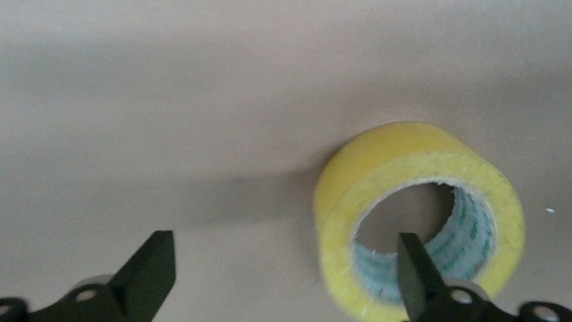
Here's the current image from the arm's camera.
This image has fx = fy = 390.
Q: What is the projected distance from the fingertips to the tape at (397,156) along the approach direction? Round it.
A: Still 2 centimeters.
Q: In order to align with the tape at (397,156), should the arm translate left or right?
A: Right, that's it.
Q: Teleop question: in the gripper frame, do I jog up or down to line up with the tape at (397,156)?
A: Move up.
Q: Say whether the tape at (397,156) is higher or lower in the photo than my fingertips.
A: The tape at (397,156) is higher in the photo.
